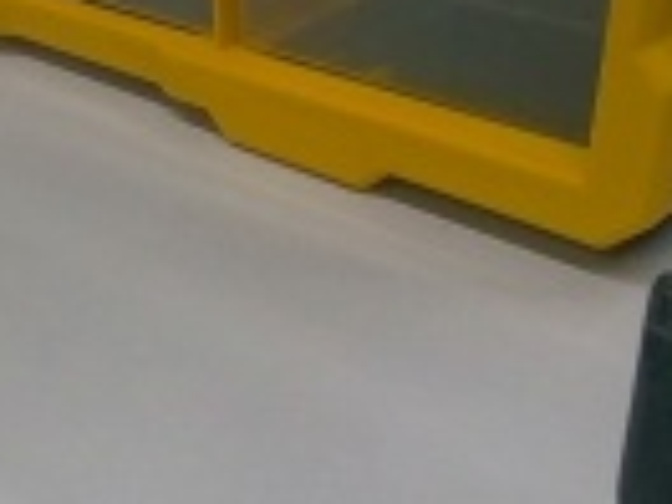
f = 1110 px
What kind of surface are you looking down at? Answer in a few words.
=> A plain, pale grey-white surface.
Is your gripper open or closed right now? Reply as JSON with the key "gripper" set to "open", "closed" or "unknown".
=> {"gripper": "unknown"}
From the viewpoint of this shot, is the organizer located at (430, 78) under 40 centimeters away?
=> Yes
Distance from camera to the surface at (246, 211) minus distance to the surface at (328, 374): what is it? Tell me briefly.
=> I'd say 5.8 centimeters.
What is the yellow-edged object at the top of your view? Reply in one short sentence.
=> It looks like part of a case or organizer with a yellow frame and see-through panels.
